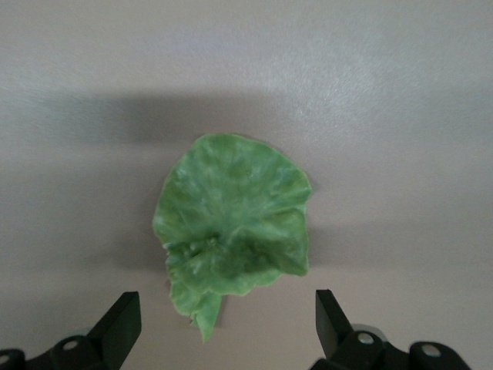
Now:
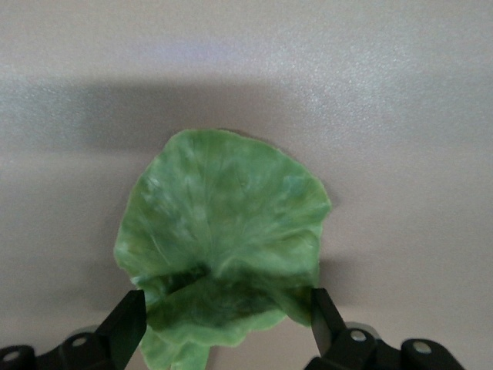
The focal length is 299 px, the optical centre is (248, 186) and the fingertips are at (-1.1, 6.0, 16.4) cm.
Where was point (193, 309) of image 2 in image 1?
[212, 266]
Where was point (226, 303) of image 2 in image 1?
[236, 262]
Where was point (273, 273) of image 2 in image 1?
[271, 239]
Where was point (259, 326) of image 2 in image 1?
[262, 282]
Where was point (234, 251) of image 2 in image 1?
[241, 223]
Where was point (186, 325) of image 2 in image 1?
[206, 279]
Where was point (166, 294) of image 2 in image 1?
[190, 257]
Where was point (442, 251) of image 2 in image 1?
[397, 225]
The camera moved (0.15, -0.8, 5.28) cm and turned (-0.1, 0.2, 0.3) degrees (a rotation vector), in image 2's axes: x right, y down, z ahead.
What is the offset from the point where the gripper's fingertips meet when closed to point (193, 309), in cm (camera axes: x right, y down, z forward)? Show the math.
In image 1: (212, 266)
Lens distortion: small
With the camera's turn undone = (212, 266) rotated by (0.1, -0.2, -0.3) degrees = (211, 266)
Parallax in y = 266 − 309 = -43 px
Pixels from centre = 266 − 186 = 80 px
Depth = (focal length × move down − pixels from centre × move ahead) ÷ parallax = (299 × (-0.8) − 80 × 5.28) ÷ (-43) = (-239.2 − 422.4) ÷ (-43) = -661.6 ÷ (-43) = 15.4 cm
Right of the camera = (x − centre x) × depth ÷ focal length = (193 − 248) × 15.4 ÷ 299 = -2.8 cm
Down from the camera = (y − centre y) × depth ÷ focal length = (309 − 186) × 15.4 ÷ 299 = 6.3 cm
From the fingertips = (right, down, depth) − fingertips = (-2.8, 6.3, 15.4) − (-1.1, 6.0, 16.4) = (-1.7, 0.3, -1.0) cm
Between the fingers? yes
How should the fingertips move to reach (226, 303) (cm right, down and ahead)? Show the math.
In image 1: (236, 262)
Lens distortion: small
With the camera's turn undone = (236, 262) rotated by (0.1, -0.2, -0.3) degrees = (235, 262)
Parallax in y = 262 − 303 = -41 px
Pixels from centre = 262 − 186 = 76 px
Depth = (focal length × move down − pixels from centre × move ahead) ÷ parallax = (299 × (-0.8) − 76 × 5.28) ÷ (-41) = (-239.2 − 401.28) ÷ (-41) = -640.48 ÷ (-41) = 15.6 cm
Right of the camera = (x − centre x) × depth ÷ focal length = (226 − 248) × 15.6 ÷ 299 = -1.1 cm
Down from the camera = (y − centre y) × depth ÷ focal length = (303 − 186) × 15.6 ÷ 299 = 6.1 cm
From the fingertips = (right, down, depth) − fingertips = (-1.1, 6.1, 15.6) − (-1.1, 6.0, 16.4) = (0.0, 0.1, -0.8) cm
Between the fingers? yes
